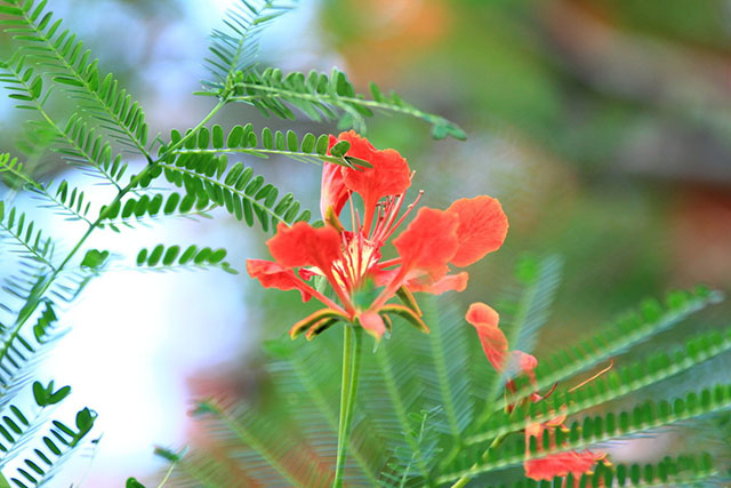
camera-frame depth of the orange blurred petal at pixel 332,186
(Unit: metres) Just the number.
0.437
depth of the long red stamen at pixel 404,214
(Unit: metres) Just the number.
0.483
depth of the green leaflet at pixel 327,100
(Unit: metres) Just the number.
0.411
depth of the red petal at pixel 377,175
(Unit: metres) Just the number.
0.427
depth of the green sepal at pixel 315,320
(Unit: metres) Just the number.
0.394
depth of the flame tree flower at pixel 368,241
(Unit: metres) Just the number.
0.443
